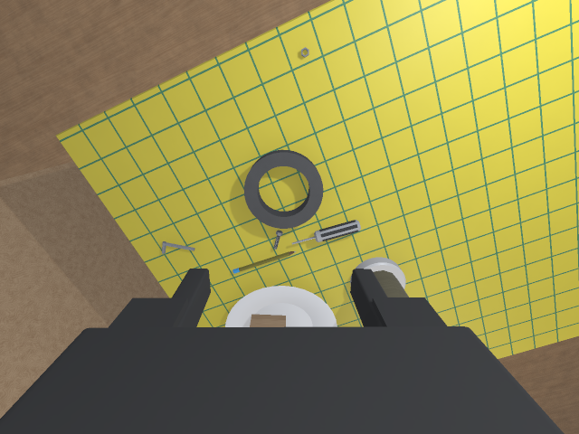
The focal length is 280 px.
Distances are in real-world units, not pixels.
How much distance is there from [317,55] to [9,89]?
1544 millimetres

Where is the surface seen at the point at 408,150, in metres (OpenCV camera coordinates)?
(0.173, -0.097, 0.406)

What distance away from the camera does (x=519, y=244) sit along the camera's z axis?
465mm

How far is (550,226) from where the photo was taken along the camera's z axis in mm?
453

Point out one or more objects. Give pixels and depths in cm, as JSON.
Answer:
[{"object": "bolt", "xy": [278, 237], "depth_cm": 44.7}, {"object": "pencil", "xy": [262, 261], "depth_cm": 46.5}, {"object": "screwdriver", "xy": [335, 231], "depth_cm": 43.2}, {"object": "hex key", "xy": [175, 246], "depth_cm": 45.4}]

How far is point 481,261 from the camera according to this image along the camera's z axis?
476 millimetres

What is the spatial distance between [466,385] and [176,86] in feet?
1.383

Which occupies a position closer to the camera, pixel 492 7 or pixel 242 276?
pixel 492 7

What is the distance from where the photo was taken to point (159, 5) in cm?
110.3

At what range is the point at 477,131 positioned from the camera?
39.7 centimetres

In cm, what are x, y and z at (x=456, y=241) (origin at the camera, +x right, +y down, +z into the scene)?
(27.6, 4.1, 46.2)

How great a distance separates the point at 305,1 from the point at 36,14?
106.6 cm

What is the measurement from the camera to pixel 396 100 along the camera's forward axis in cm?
38.1

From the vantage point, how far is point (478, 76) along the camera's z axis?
37.1 centimetres

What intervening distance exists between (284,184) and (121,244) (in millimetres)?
709

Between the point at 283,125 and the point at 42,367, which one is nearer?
the point at 283,125

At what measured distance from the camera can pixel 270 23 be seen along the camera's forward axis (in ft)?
3.701

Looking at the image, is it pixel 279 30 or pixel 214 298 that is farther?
pixel 214 298
